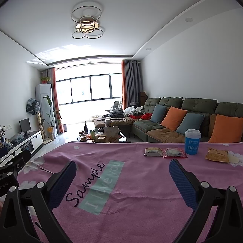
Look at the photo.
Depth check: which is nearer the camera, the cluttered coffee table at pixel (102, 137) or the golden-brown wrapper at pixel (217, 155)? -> golden-brown wrapper
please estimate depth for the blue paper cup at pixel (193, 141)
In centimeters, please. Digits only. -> 31.3
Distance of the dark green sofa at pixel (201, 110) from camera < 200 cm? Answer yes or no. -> Yes
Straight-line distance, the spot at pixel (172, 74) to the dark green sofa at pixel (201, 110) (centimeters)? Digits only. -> 127.2
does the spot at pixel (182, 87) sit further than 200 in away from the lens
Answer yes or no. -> No
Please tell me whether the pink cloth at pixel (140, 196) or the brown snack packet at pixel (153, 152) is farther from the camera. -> brown snack packet
